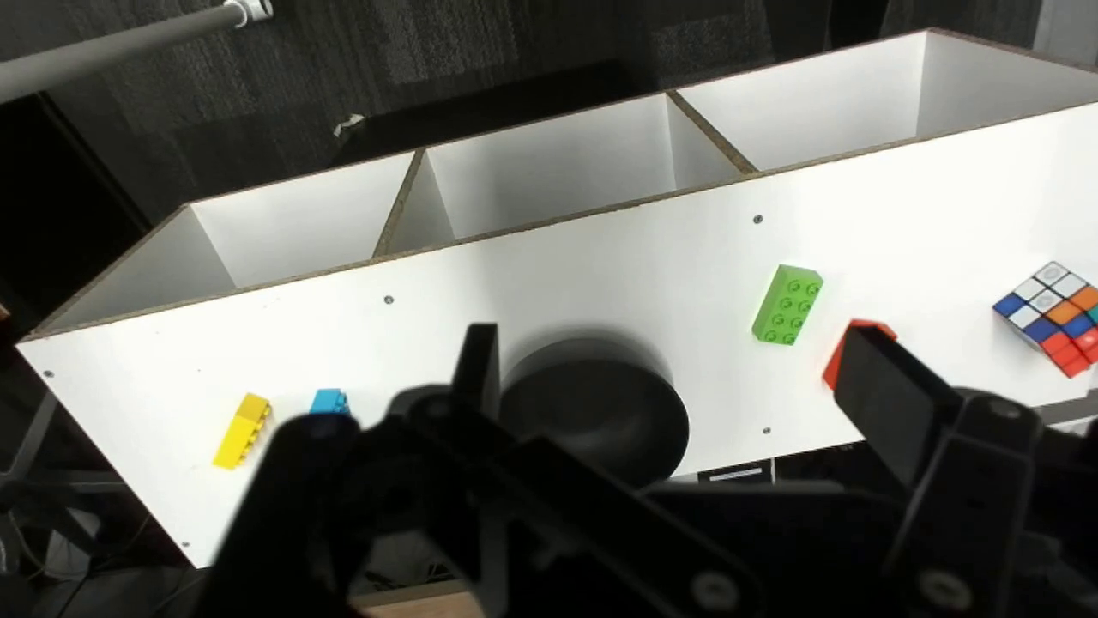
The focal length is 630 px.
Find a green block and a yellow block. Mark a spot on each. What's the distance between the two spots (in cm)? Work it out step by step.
Green block: at (799, 281), depth ≈ 51.0 cm
Yellow block: at (253, 410), depth ≈ 53.6 cm
Difference in the image plane ≈ 46.7 cm
Depth difference = 53.6 − 51.0 = 2.6 cm
Total distance = √(difference in the image plane² + depth difference²) = √(46.7² + 2.6²) = 46.8 cm
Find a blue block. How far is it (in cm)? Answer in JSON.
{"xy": [329, 396], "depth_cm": 54.6}
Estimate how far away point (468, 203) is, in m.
0.77
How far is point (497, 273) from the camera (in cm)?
50.2
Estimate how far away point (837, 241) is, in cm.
50.5
